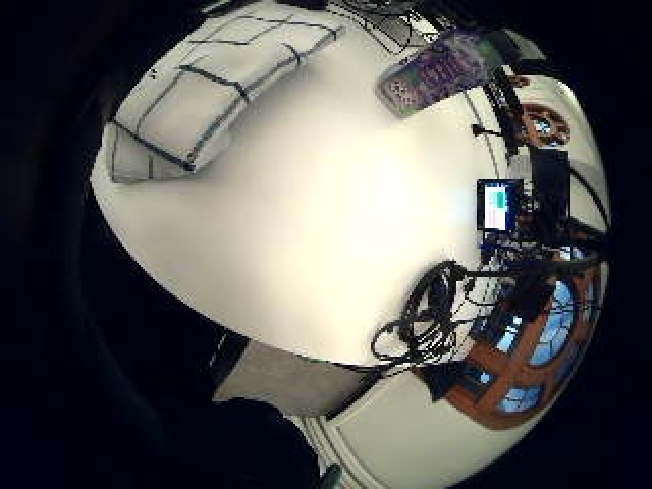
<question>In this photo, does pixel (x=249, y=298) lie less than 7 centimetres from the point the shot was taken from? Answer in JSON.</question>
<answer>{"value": false}</answer>
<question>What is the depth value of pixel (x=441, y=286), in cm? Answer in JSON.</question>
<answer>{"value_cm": 21.7}</answer>
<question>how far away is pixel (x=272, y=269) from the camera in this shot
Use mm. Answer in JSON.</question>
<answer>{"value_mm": 135}</answer>
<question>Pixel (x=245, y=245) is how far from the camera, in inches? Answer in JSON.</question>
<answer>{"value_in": 4.9}</answer>
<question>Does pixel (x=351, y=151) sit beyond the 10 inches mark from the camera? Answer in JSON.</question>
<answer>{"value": false}</answer>
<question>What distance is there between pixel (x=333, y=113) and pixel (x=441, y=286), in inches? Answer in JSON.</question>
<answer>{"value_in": 11.3}</answer>
